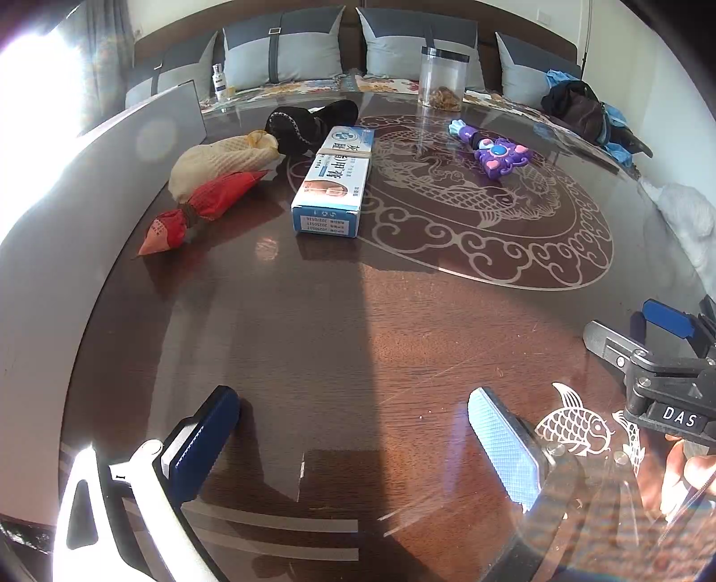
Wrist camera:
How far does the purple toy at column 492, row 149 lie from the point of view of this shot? About 21.6 cm.
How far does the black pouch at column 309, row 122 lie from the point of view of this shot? About 20.6 cm.
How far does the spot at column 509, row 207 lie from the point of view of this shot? About 19.8 cm.
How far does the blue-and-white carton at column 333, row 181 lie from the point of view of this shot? About 16.7 cm.
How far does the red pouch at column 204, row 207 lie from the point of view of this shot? About 17.1 cm.
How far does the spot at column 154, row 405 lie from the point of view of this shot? About 11.0 cm.
